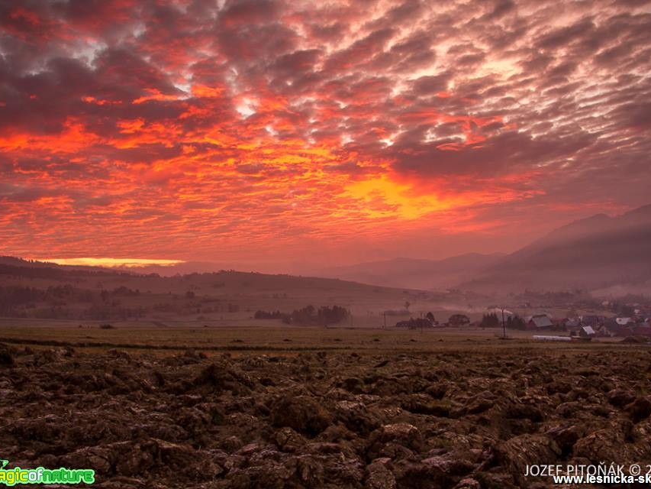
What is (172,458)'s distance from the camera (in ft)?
44.9

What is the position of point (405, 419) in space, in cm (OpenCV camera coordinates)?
(303, 661, 1882)

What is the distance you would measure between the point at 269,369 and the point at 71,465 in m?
19.7

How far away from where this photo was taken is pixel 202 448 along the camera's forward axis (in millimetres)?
15020

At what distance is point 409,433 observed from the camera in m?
16.0

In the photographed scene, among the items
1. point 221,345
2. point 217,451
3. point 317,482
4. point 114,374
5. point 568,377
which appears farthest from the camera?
point 221,345

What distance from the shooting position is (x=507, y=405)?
814 inches

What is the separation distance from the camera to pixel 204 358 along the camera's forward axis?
3702 cm

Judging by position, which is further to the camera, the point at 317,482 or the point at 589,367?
the point at 589,367

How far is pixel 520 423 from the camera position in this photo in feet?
62.9

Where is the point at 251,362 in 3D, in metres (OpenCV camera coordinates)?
(-5.21, 8.33, 35.01)

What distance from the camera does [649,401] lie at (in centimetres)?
2204

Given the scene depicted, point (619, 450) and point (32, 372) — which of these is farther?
point (32, 372)

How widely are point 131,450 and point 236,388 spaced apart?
28.7ft

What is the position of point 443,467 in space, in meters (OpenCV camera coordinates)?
(3.23, 6.09, 13.61)

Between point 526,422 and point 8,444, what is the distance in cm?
1752

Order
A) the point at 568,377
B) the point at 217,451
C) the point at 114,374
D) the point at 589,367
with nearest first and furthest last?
the point at 217,451 < the point at 114,374 < the point at 568,377 < the point at 589,367

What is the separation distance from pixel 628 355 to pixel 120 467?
7068cm

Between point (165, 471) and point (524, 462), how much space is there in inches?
395

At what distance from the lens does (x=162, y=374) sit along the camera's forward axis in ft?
80.7

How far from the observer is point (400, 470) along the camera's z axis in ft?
43.8

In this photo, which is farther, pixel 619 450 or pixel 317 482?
pixel 619 450

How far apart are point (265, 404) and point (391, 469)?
7.41m
